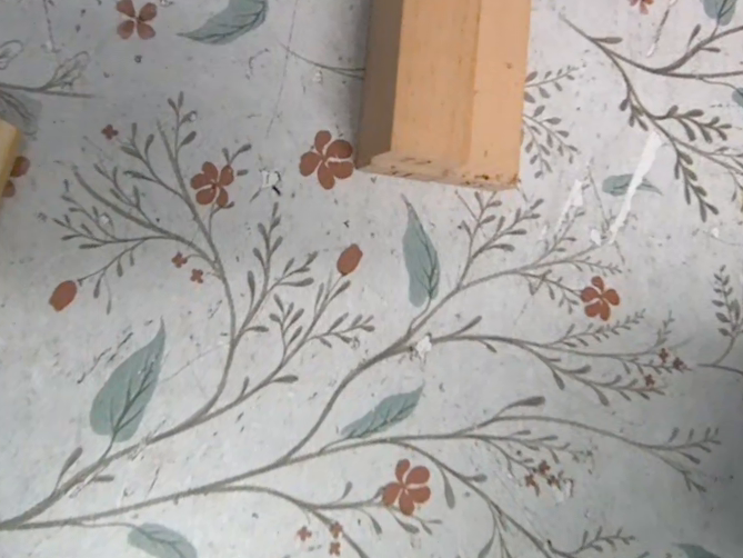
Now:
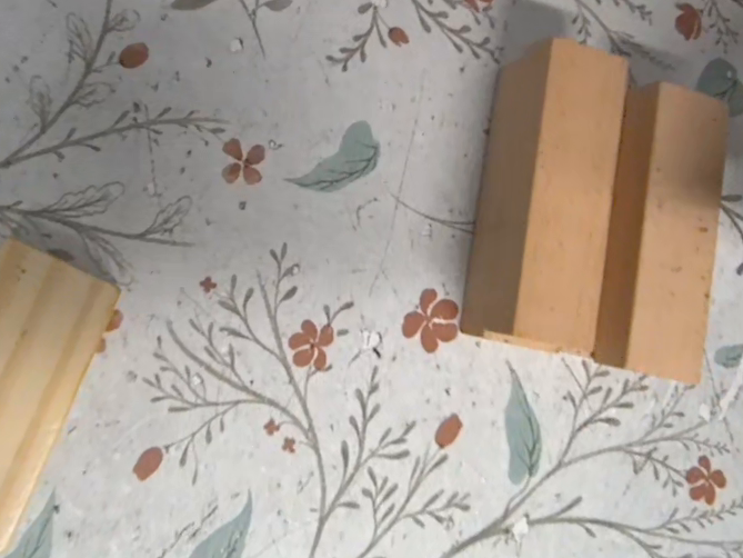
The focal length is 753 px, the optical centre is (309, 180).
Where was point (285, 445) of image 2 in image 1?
[194, 276]
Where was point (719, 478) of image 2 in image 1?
[612, 296]
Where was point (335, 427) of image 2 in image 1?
[241, 259]
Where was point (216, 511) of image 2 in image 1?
[131, 337]
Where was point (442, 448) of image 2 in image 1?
[344, 275]
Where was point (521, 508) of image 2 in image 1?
[423, 328]
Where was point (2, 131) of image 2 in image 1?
out of view
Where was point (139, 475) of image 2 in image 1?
[55, 306]
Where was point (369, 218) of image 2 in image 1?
[261, 67]
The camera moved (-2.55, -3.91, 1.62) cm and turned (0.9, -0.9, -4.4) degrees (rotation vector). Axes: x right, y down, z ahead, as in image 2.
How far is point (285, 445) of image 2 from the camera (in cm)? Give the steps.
Match in image 1: (194, 276)
Lens distortion: small, but non-square pixels can throw off triangulation
Depth by eye: about 20.0 cm
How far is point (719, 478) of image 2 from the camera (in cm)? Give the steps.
Match in image 1: (612, 296)
Lens distortion: small, but non-square pixels can throw off triangulation
Depth by eye: about 23.7 cm
